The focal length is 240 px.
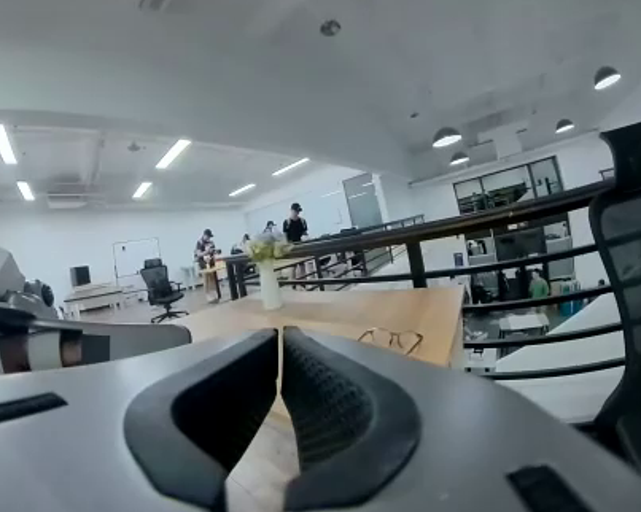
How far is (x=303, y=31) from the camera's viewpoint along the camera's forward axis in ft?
6.834

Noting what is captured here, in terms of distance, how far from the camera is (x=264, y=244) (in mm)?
1100

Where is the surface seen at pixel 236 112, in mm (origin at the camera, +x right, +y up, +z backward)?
(-835, 1456, -2053)

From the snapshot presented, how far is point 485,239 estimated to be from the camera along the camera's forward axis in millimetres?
6463

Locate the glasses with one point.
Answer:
[390,341]

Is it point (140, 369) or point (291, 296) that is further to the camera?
point (291, 296)

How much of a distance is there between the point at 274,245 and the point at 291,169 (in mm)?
4836

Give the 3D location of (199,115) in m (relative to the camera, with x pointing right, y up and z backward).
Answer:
(-1.075, 1.254, -1.742)

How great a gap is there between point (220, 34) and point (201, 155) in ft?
10.296

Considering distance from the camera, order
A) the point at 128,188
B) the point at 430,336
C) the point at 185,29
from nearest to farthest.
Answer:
the point at 430,336 → the point at 185,29 → the point at 128,188

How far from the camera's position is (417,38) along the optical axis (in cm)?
242.2

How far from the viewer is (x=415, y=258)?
1.130 m

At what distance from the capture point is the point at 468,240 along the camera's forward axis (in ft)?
21.817

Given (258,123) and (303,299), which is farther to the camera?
(258,123)

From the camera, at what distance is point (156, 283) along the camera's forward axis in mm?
3610

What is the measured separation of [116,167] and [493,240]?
9957 millimetres

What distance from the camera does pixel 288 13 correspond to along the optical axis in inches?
71.28

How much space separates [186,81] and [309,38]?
167.8 centimetres
